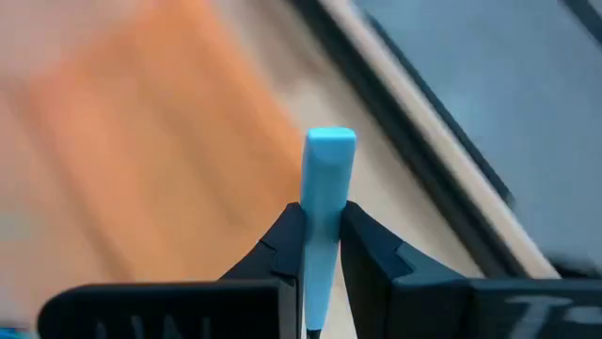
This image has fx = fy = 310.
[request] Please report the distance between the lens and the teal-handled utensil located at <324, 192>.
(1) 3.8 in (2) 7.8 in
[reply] 1
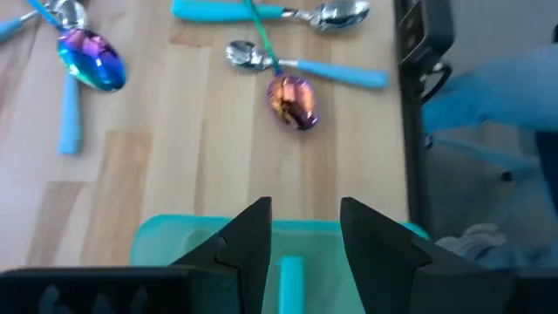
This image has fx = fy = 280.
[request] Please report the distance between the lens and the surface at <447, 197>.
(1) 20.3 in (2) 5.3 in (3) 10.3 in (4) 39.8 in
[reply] 4
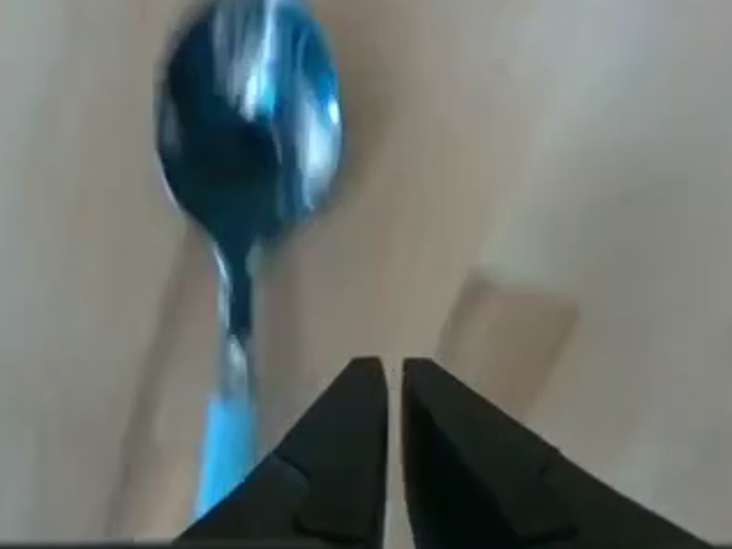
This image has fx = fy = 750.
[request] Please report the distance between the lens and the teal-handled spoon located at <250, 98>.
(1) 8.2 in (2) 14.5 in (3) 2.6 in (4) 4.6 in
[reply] 4
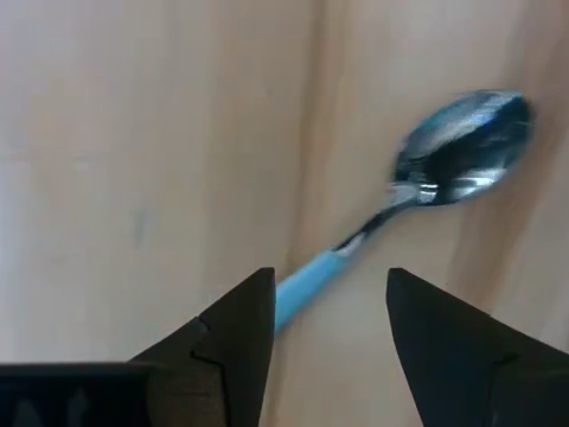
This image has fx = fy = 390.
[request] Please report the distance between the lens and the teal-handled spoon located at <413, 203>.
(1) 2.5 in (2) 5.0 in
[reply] 2
